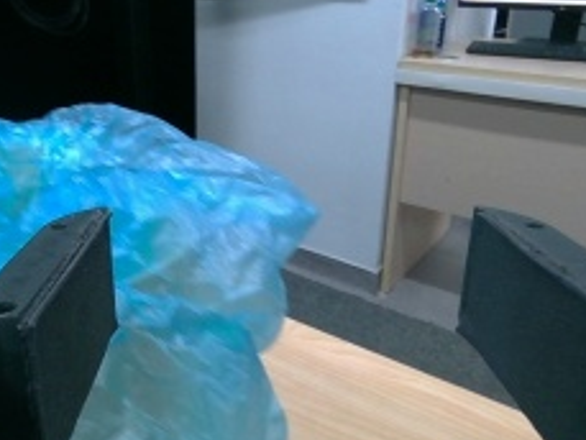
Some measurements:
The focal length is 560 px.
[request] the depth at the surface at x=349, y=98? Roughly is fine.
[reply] The camera is 161 centimeters from the surface at x=349, y=98.
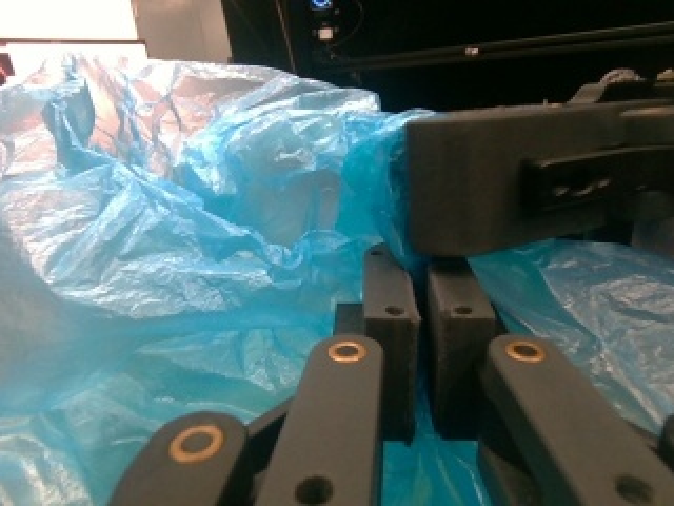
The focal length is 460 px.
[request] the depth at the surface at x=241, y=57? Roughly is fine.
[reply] The camera is 139 centimeters from the surface at x=241, y=57.
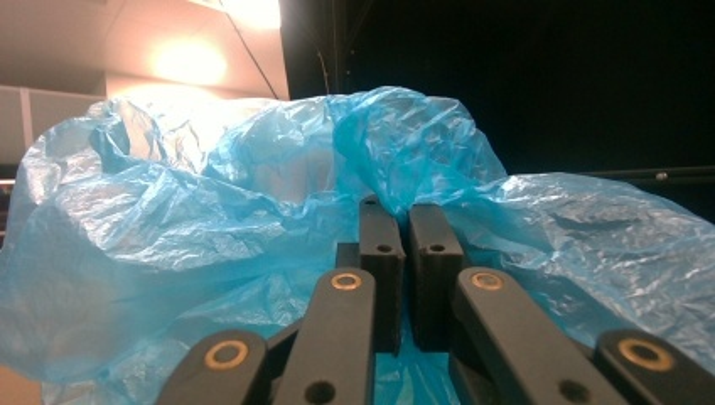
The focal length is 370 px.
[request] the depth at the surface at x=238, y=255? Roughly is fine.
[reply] The camera is 12 centimeters from the surface at x=238, y=255.
